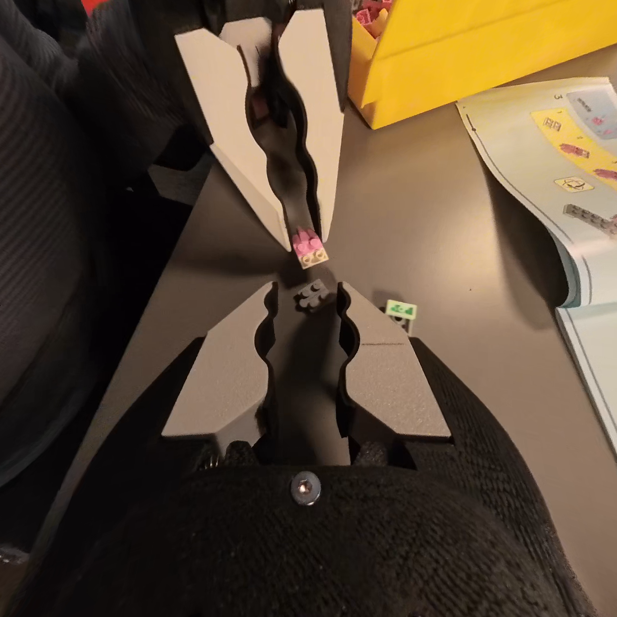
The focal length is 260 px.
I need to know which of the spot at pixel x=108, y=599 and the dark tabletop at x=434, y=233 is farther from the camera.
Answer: dark tabletop at x=434, y=233
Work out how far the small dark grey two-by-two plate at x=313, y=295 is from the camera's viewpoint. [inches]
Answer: 6
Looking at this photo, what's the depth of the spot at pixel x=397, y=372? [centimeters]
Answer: 8
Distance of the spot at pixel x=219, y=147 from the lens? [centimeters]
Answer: 12
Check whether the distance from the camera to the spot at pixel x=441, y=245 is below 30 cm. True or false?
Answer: true
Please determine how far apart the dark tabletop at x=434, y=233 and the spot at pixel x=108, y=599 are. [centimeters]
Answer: 20
